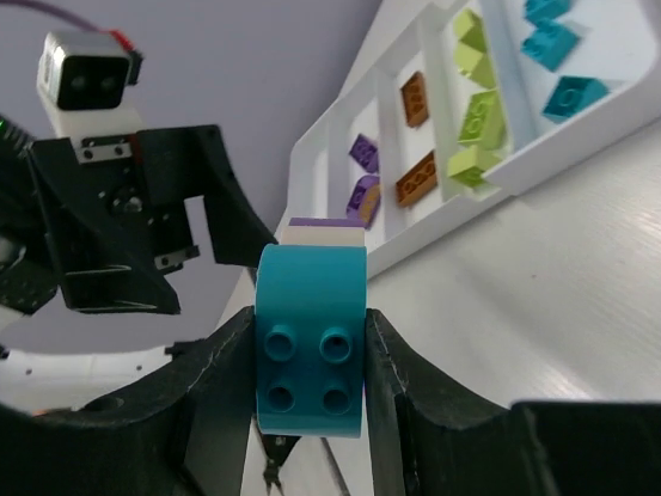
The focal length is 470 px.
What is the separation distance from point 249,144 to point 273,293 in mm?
686

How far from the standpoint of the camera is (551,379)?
316 millimetres

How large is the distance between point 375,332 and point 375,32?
676mm

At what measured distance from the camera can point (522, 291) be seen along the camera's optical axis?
35.6cm

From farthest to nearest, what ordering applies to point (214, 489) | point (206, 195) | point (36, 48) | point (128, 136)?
point (36, 48) → point (206, 195) → point (128, 136) → point (214, 489)

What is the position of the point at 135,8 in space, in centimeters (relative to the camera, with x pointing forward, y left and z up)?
(65.2, 27.1, 33.2)

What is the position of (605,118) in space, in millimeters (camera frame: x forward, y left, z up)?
(303, -178, 83)

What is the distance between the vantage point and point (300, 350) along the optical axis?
134 millimetres

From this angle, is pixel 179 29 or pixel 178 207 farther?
pixel 179 29

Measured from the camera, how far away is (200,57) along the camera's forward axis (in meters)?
0.70

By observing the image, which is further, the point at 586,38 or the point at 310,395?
the point at 586,38

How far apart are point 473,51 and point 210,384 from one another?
427 mm

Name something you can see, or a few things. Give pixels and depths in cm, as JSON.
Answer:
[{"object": "rounded teal brick", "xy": [310, 379], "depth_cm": 13.4}]

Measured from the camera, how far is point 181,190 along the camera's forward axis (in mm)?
313

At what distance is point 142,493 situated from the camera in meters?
0.06

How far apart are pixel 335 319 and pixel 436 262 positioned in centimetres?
32.9

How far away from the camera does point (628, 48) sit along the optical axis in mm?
333

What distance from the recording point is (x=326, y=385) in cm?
13.3
